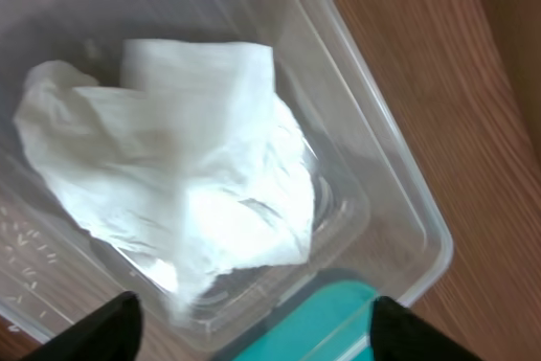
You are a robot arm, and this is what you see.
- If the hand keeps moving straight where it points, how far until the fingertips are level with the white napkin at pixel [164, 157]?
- Approximately 4.7 inches.
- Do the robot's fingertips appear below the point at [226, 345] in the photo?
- No.
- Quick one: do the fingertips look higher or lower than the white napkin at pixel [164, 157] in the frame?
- Lower.
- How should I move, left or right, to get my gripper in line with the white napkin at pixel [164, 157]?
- Left!
